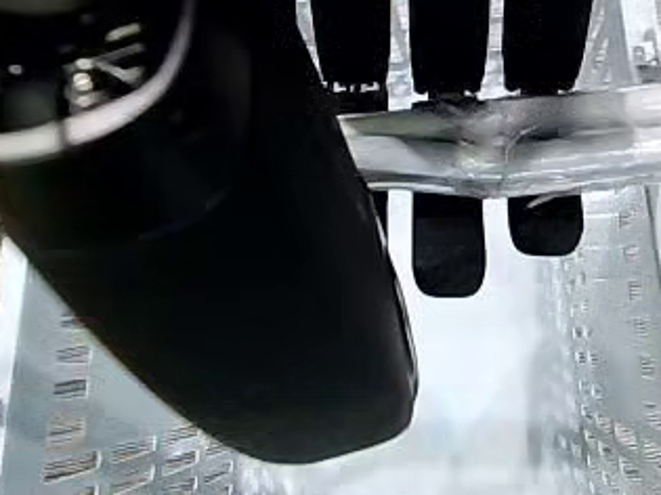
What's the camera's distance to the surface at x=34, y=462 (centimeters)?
28.0 centimeters.

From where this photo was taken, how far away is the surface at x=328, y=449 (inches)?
3.7 inches.

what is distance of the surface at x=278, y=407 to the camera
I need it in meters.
0.084 meters.

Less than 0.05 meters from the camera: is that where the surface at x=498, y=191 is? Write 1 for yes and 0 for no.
0

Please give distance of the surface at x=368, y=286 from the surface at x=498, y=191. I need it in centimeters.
3.1 centimeters.

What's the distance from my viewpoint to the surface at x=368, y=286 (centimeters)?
7.8 centimeters.

